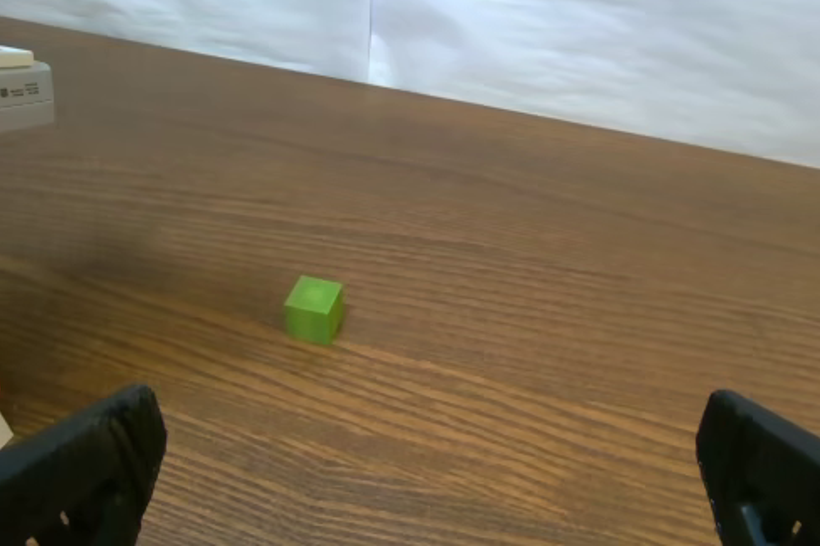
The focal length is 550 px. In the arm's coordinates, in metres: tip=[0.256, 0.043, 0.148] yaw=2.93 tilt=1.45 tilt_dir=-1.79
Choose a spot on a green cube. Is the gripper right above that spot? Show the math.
Green cube: at (316, 299)
Where the gripper would land: below the picture
Gap right in the picture ≈ -0.056 m
Gap up in the picture ≈ 0.180 m
Picture right, in the arm's axes = (cos(yaw), sin(yaw)) = (cos(2.93), sin(2.93)) = (-0.978, 0.210)
Picture up, in the arm's axes = (-sin(yaw), cos(yaw)) = (-0.210, -0.978)
Move = gap right × picture right + gap up × picture up = -0.056 × (-0.978, 0.210) + 0.180 × (-0.210, -0.978) = (0.017, -0.188) m
New position = tip + move = (0.256, 0.043) + (0.017, -0.188) = (0.273, -0.145) m
Distance to move = √(0.017² + (-0.188)²) = 0.189 m
Lined up (within 0.02 m)? 0.189 ≥ 0.02, so no
